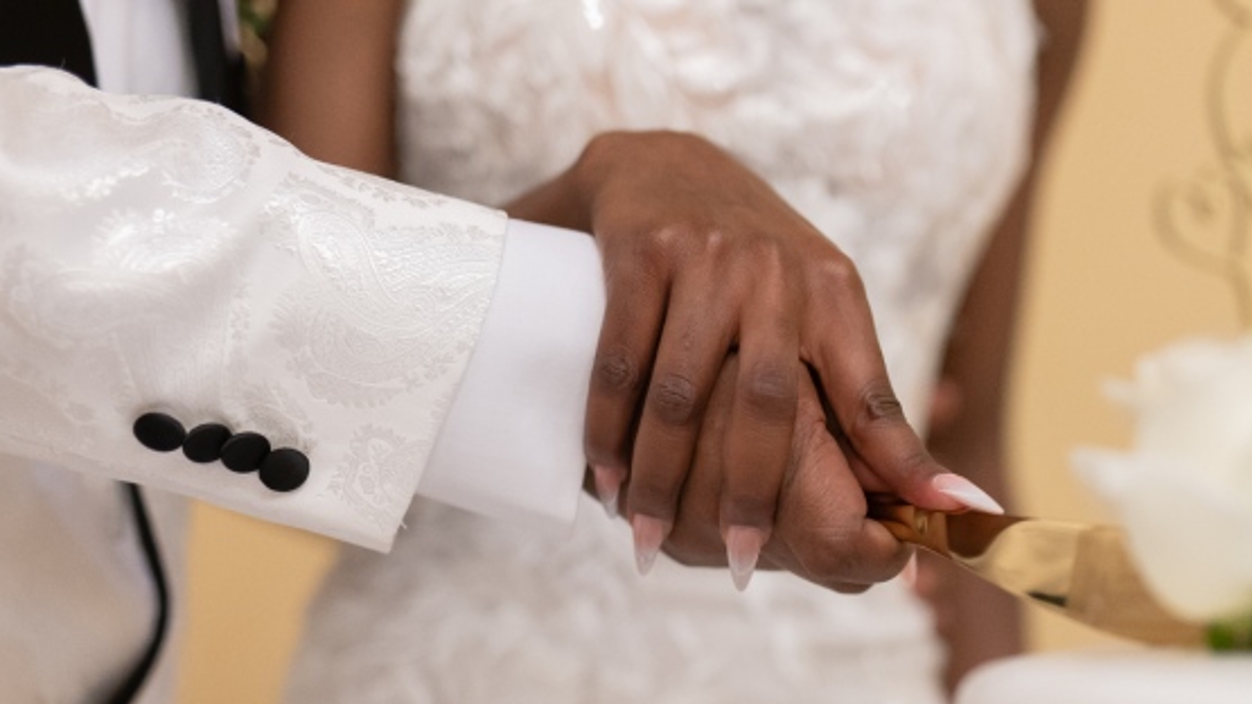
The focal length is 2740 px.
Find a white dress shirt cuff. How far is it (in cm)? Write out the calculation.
Pixel: (526, 386)
Edge pixels: (495, 515), (562, 231)
Apparent size = sqrt((562 - 495)^2 + (515 - 231)^2) = 292 px
Real size ≈ 9.1 cm
Depth = focal length * real size / apparent size = 2740 * 9.1 / 292 = 85.4 cm
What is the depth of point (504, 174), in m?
1.109
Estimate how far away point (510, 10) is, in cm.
109.9
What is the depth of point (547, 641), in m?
1.128
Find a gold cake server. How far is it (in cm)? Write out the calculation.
Pixel: (1047, 567)
Edge pixels: (871, 499), (1203, 628)
Apparent size = sqrt((1203 - 871)^2 + (628 - 499)^2) = 356 px
Real size ≈ 10.1 cm
Depth = focal length * real size / apparent size = 2740 * 10.1 / 356 = 77.7 cm
